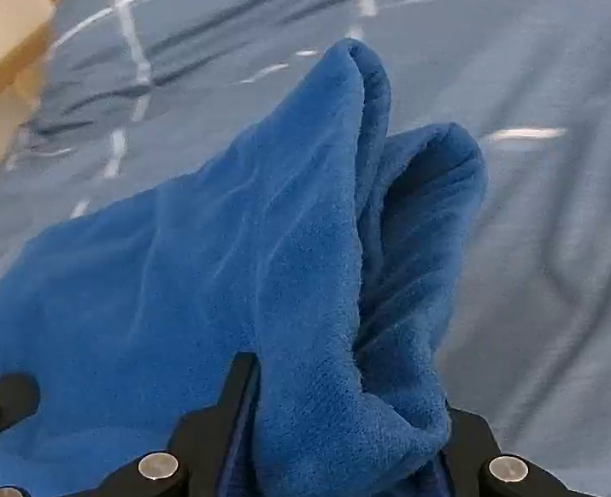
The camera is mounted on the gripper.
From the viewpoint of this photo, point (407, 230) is 11.9 cm away.
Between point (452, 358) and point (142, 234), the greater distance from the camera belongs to point (452, 358).
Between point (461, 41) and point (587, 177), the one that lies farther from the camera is point (461, 41).
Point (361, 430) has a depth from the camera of 7.8 cm.
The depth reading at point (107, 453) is 13.4 cm.
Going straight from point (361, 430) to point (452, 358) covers 20.3 cm.
